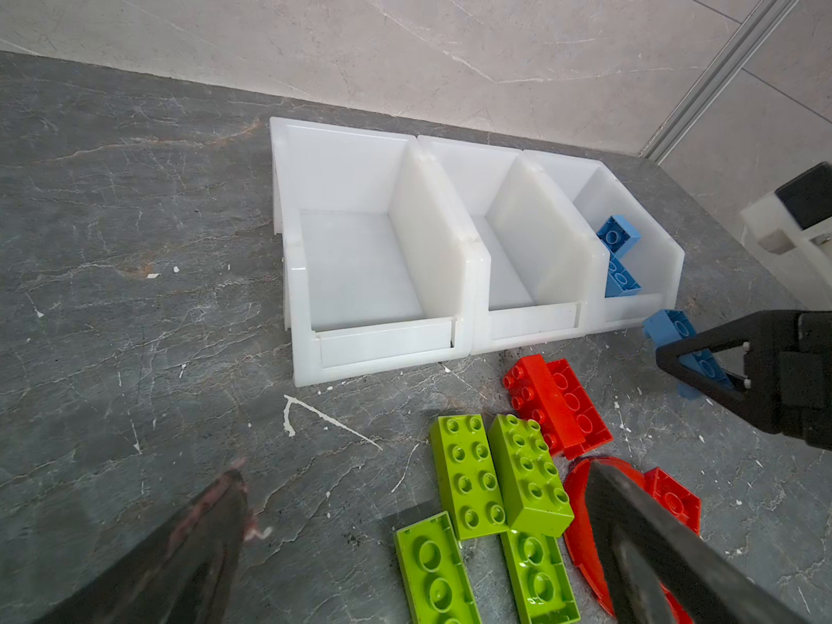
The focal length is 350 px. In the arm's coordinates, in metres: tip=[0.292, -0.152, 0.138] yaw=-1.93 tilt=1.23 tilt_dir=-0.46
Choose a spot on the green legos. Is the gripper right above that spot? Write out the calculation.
Green legos: pixel (467, 474)
Spot straight below the gripper: (352, 571)
Error right in the image ≈ 0.060 m
Error up in the image ≈ 0.043 m
Image right, in the arm's axes = (cos(yaw), sin(yaw)) = (cos(-1.93), sin(-1.93)) = (-0.352, -0.936)
Image up, in the arm's axes = (-sin(yaw), cos(yaw)) = (0.936, -0.352)
Move = error right × image right + error up × image up = 0.060 × (-0.352, -0.936) + 0.043 × (0.936, -0.352) = (0.019, -0.071) m
Target = tip + move = (0.292, -0.152) + (0.019, -0.071) = (0.311, -0.223) m
Distance to move = √(0.019² + (-0.071)²) = 0.073 m
Lined up (within 0.02 m)? 0.073 ≥ 0.02, so no
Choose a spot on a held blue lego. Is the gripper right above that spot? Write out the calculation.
Held blue lego: pixel (675, 331)
Spot straight below the gripper: (352, 571)
Error right in the image ≈ 0.221 m
Error up in the image ≈ 0.136 m
Image right, in the arm's axes = (cos(yaw), sin(yaw)) = (cos(-1.93), sin(-1.93)) = (-0.352, -0.936)
Image up, in the arm's axes = (-sin(yaw), cos(yaw)) = (0.936, -0.352)
Move = error right × image right + error up × image up = 0.221 × (-0.352, -0.936) + 0.136 × (0.936, -0.352) = (0.050, -0.255) m
Target = tip + move = (0.292, -0.152) + (0.050, -0.255) = (0.342, -0.407) m
Distance to move = √(0.050² + (-0.255)²) = 0.260 m
Lined up (within 0.02 m)? 0.260 ≥ 0.02, so no
